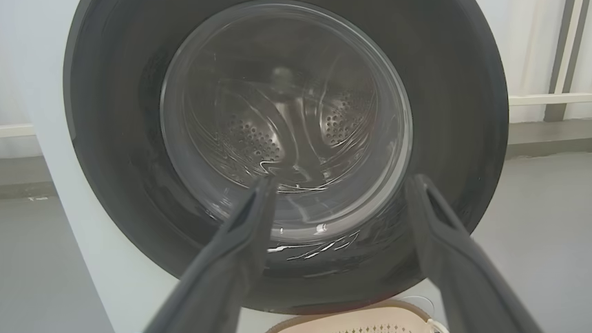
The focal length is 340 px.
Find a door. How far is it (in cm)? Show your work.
Pixel: (451, 96)
Opposite edges: (64, 108), (506, 97)
Apparent size = sqrt((506 - 64)**2 + (108 - 97)**2) = 442 px
Physical size ~ 46.1 cm
Depth = focal length * physical size / apparent size = 340 * 46.1 / 442 = 35.5 cm
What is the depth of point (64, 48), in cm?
36.0
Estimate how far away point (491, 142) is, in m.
0.355
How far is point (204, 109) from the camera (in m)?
0.439
